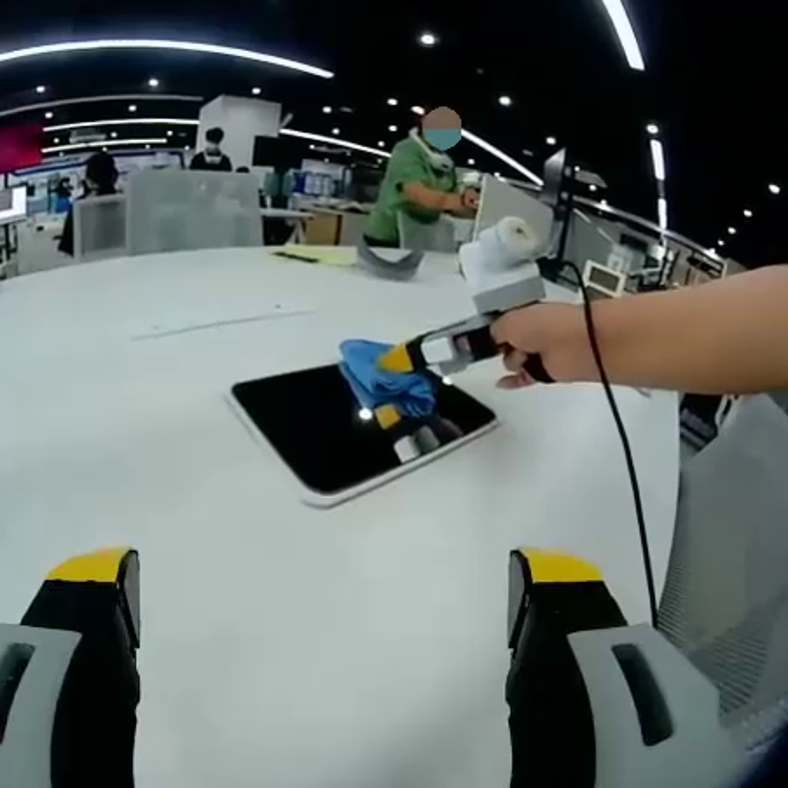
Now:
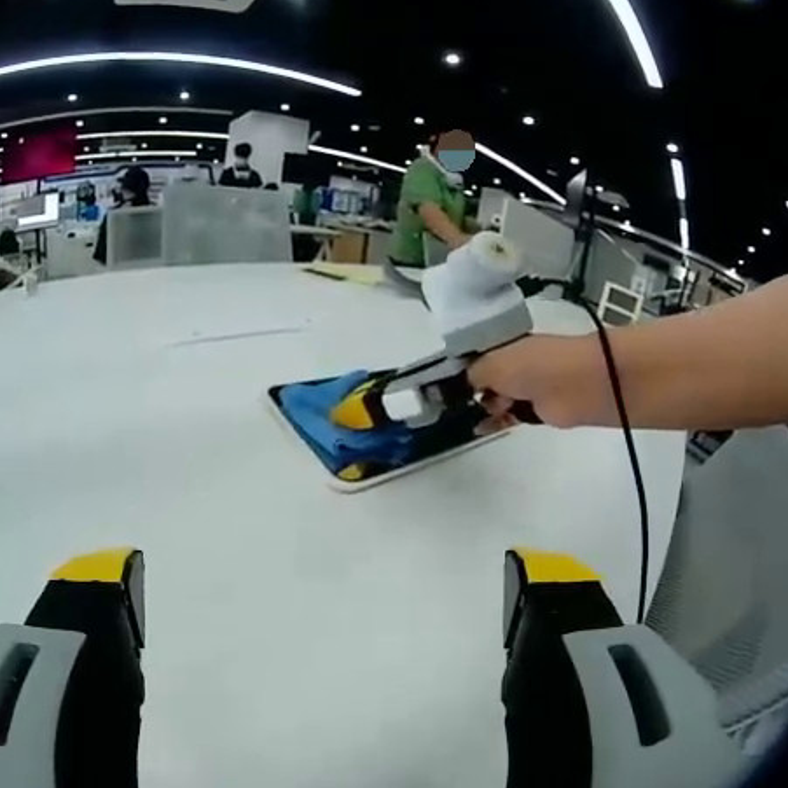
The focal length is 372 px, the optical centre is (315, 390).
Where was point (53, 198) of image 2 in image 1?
[21, 191]
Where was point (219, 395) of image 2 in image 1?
[179, 395]
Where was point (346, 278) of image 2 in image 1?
[319, 260]
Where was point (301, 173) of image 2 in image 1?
[272, 157]
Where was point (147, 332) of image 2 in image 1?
[106, 327]
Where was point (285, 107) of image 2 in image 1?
[256, 91]
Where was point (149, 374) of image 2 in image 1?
[105, 374]
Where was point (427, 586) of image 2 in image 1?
[418, 614]
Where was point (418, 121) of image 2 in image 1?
[392, 102]
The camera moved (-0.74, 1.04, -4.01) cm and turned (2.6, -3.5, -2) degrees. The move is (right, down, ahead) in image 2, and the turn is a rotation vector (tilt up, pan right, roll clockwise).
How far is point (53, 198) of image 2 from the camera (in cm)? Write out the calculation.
Same point in image 1: (21, 191)
Lens distortion: too large to triangulate
Depth by eye ≈ 199.3 cm
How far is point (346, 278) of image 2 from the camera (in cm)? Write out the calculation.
Same point in image 1: (319, 260)
Lens distortion: small
With the camera's turn undone = (319, 260) rotated by (-2.6, 3.5, 2) degrees = (346, 279)
Disparity in y = 279 - 278 = 1 px, too small to triangulate
Depth by eye ≈ 101.9 cm
